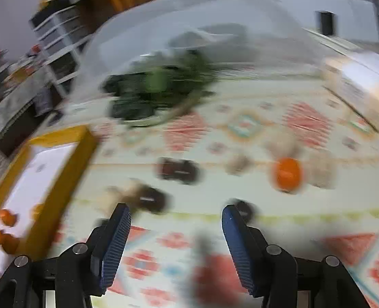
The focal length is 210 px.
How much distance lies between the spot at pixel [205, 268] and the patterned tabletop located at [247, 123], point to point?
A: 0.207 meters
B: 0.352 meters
A
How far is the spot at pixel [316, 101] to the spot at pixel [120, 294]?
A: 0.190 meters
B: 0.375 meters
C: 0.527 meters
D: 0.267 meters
B
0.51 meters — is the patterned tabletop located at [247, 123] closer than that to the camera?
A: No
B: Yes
B
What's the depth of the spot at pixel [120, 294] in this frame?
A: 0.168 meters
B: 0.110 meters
A
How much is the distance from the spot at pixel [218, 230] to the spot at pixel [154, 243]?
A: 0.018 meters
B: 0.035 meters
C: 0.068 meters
C
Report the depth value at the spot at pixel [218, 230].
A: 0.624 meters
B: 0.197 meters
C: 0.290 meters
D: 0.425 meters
B
